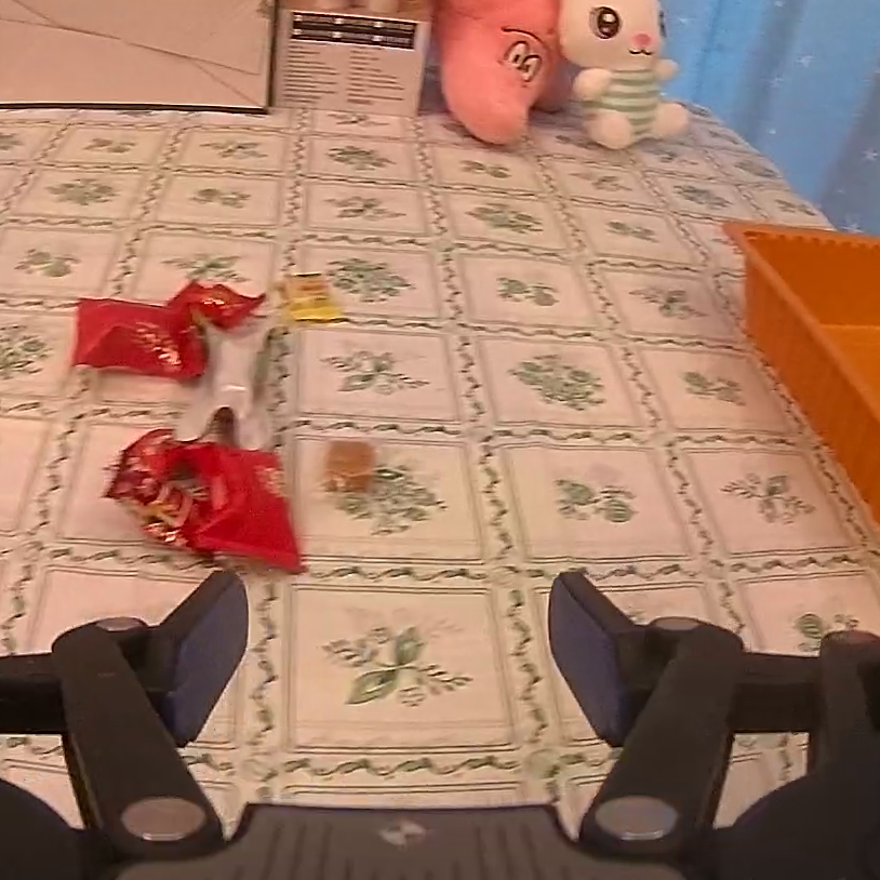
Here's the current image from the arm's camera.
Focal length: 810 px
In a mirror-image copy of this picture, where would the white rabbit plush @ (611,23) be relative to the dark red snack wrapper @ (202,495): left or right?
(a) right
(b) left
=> b
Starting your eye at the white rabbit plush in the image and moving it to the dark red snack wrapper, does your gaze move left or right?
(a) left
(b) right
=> a
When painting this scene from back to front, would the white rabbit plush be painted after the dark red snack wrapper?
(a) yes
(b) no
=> b
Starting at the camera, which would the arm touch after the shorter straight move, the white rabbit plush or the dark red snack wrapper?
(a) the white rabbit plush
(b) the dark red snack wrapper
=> b
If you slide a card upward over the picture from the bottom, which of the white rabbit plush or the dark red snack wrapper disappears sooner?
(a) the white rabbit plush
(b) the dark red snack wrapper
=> b
